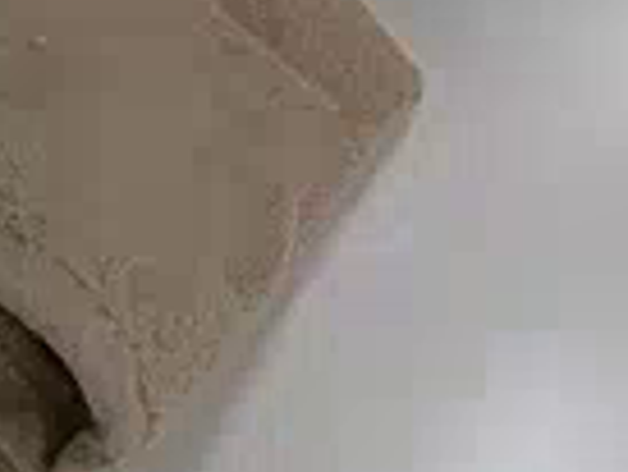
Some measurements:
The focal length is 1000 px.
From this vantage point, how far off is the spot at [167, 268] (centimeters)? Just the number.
30.7
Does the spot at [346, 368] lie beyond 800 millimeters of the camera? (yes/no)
no
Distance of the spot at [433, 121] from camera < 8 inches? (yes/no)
no
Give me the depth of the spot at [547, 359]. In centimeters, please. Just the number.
41.4
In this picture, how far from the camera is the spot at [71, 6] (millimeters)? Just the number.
327
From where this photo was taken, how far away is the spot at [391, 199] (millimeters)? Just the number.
395
